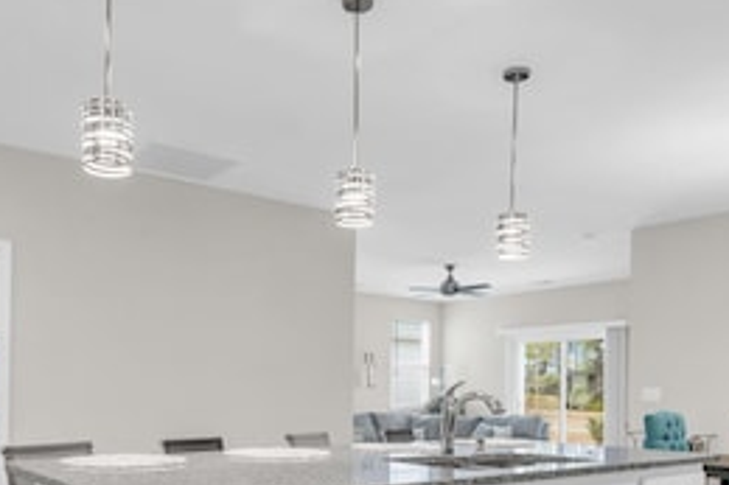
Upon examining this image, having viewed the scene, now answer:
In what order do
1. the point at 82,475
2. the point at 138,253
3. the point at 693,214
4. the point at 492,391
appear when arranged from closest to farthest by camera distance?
1. the point at 82,475
2. the point at 138,253
3. the point at 693,214
4. the point at 492,391

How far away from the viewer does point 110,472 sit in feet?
6.10

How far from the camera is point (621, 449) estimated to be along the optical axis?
10.2 feet

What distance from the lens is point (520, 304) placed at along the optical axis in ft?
36.8

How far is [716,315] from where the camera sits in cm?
639

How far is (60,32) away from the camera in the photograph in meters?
3.26

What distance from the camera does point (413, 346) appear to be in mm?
11797

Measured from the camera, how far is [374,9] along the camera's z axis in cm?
316

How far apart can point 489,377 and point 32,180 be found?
27.1 feet

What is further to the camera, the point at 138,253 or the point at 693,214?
the point at 693,214

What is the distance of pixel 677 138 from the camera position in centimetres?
471

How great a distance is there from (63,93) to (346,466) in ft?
8.78

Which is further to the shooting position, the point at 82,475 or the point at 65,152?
the point at 65,152

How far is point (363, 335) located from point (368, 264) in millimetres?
2471

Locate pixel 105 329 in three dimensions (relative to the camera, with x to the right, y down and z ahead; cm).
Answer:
(-177, 61, 474)

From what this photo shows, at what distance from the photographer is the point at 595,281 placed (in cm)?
1026

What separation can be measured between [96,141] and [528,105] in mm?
2563

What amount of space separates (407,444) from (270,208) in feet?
10.1

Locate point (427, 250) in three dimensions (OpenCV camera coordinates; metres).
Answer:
(0.63, 0.17, 7.98)

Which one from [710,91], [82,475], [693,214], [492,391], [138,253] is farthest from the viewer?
[492,391]

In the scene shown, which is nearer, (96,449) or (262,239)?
(96,449)

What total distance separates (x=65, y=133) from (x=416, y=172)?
92.4 inches

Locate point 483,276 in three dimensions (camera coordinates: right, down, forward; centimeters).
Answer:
(149, 53, 970)
